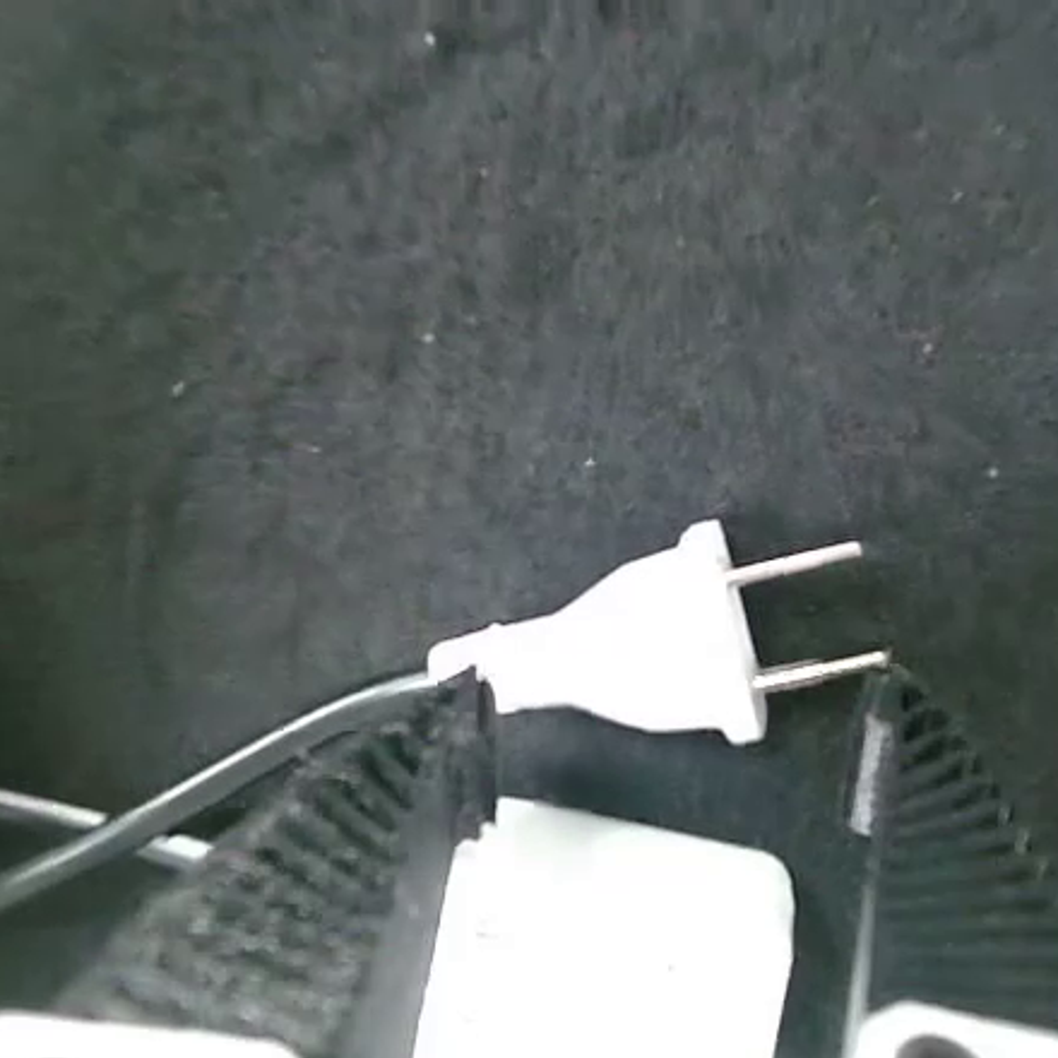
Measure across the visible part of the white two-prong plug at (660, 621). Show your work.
Physical span ≈ 2.2 cm
Opposite edges: (647, 733), (670, 549)
Apparent span = √((670 - 647)² + (733 - 549)²) = 185 px
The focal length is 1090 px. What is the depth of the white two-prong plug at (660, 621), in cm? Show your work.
Distance = focal length · physical span / apparent span = 1090 · 2.2 / 185 = 13.0 cm
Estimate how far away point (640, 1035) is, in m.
0.13
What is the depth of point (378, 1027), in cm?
8.9
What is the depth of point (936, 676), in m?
0.13
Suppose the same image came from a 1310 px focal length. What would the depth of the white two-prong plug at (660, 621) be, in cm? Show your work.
Distance = focal length · physical span / apparent span = 1310 · 2.2 / 185 = 15.6 cm
